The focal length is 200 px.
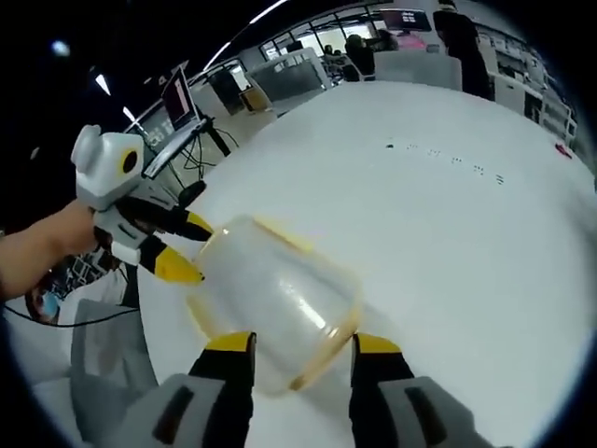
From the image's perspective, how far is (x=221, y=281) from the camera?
26.6cm

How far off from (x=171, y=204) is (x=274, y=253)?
14.7 cm

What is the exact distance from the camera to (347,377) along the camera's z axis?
141 mm

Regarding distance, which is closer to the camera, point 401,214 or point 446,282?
point 446,282

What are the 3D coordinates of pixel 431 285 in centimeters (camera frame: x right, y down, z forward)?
(12.8, 4.5, 15.6)

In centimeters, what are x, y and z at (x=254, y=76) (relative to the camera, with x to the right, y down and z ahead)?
(-26.4, -95.1, 83.7)

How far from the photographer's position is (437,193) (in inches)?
8.10

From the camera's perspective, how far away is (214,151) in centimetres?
233.8

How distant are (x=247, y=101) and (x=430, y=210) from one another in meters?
4.769

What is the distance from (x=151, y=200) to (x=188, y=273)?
0.347ft

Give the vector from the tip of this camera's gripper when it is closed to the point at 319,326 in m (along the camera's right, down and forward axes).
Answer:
(0.009, 0.031, 0.053)

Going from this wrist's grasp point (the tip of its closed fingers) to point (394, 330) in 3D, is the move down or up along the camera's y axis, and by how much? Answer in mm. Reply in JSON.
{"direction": "down", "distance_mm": 29}

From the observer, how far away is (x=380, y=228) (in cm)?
21.6

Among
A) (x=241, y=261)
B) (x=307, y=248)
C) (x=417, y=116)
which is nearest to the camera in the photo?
(x=307, y=248)

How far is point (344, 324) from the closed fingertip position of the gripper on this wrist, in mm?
61

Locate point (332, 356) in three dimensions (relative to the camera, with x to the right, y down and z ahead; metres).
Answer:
(0.031, 0.110, 0.159)

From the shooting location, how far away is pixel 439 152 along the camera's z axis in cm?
24.0

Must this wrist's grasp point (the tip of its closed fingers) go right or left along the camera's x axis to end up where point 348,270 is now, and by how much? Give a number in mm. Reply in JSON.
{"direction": "right", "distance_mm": 41}

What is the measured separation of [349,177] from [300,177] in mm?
89

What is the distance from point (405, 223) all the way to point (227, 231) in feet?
0.907

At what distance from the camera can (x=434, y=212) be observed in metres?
0.195

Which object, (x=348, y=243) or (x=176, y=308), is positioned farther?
(x=176, y=308)

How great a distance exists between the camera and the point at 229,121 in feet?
13.142

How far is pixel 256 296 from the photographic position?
0.748 feet

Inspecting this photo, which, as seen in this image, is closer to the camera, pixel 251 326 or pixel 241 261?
pixel 251 326

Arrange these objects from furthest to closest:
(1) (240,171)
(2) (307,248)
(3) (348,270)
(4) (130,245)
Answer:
(1) (240,171) → (2) (307,248) → (3) (348,270) → (4) (130,245)

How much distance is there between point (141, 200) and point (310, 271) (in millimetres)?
214
